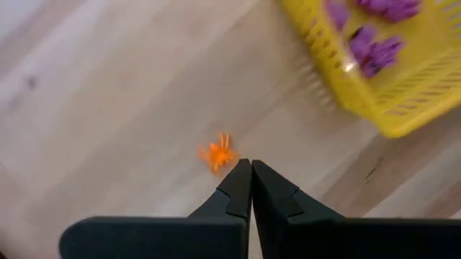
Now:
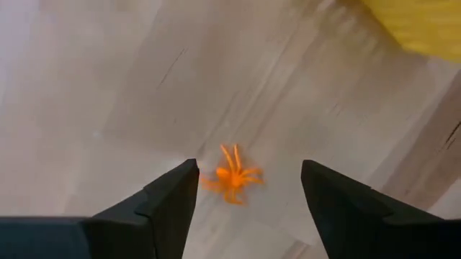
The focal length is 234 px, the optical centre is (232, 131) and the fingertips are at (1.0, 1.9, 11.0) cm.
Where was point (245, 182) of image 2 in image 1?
[227, 159]
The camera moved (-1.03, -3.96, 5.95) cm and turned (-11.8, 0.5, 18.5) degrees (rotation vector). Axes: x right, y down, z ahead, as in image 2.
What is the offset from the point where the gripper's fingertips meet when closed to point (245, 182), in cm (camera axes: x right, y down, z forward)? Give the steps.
Match in image 1: (227, 159)
Lens distortion: small
Corrected for the turn = (227, 159) rotated by (11.8, -0.5, -18.5) degrees = (226, 112)
Parallax in y = 112 - 182 = -70 px
Pixels from centre = 112 - 131 = -19 px
Depth = (focal length · move down - pixels from centre · move ahead) / parallax = (234 · (-3.96) - (-19) · 5.95) / (-70) = (-926.64 - (-113.05)) / (-70) = -813.59 / (-70) = 11.6 cm
Right of the camera = (x - centre x) · depth / focal length = (245 - 232) · 11.6 / 234 = 0.6 cm
Down from the camera = (y - centre y) · depth / focal length = (182 - 131) · 11.6 / 234 = 2.5 cm
From the fingertips = (right, down, depth) - fingertips = (0.6, 2.5, 11.6) - (1.0, 1.9, 11.0) = (-0.4, 0.6, 0.6) cm
If I closed now, would that point be between the fingertips? yes
